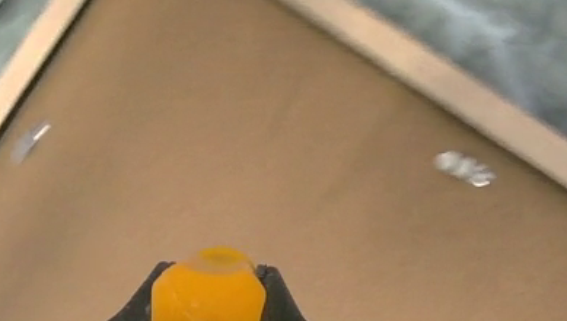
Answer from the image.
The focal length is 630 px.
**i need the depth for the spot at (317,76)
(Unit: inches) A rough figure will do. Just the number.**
11

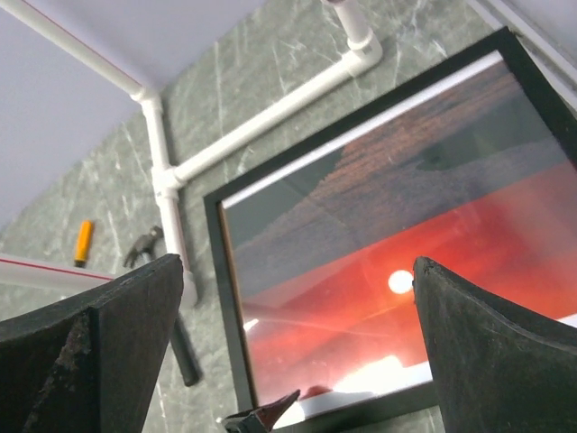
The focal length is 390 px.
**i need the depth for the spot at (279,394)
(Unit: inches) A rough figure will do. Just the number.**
17

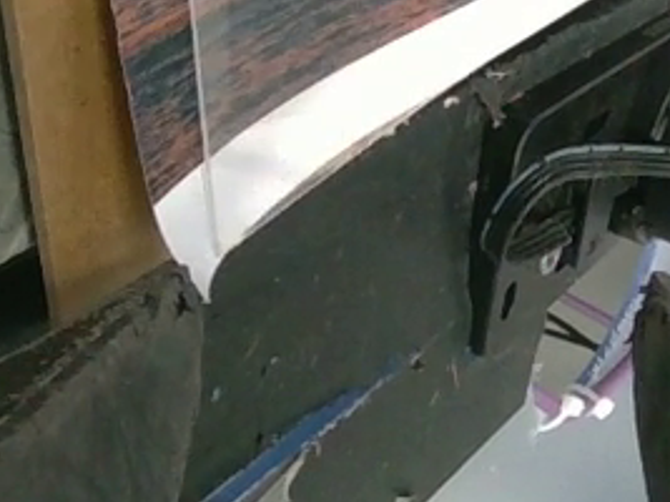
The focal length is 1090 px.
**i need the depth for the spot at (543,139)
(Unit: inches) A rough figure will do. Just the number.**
10

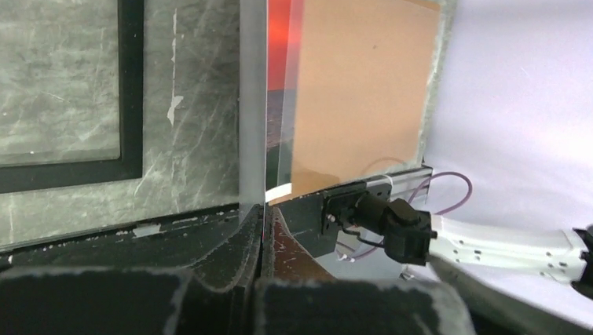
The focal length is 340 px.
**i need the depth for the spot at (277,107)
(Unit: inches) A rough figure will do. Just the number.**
18

